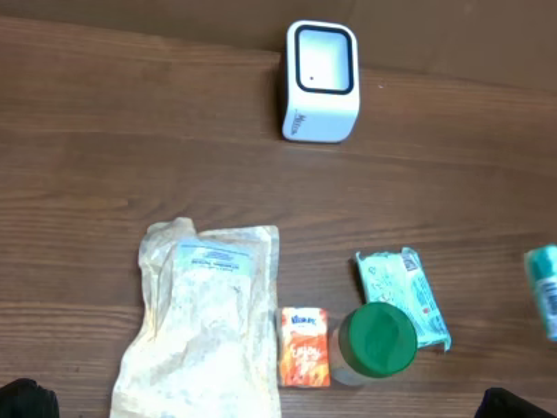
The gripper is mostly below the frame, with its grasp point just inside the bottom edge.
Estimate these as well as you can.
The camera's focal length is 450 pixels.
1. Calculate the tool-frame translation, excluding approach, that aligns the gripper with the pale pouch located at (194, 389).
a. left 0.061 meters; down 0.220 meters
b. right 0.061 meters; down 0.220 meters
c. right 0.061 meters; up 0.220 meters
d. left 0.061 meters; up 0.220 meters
a
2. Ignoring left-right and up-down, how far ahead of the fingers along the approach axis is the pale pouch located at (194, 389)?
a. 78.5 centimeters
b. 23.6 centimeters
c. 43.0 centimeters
b
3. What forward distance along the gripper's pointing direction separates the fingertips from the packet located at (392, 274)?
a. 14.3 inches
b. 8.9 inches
a
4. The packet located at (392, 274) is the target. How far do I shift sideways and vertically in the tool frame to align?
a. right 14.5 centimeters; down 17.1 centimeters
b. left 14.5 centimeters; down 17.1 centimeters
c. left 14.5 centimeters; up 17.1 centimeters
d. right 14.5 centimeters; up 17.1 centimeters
a
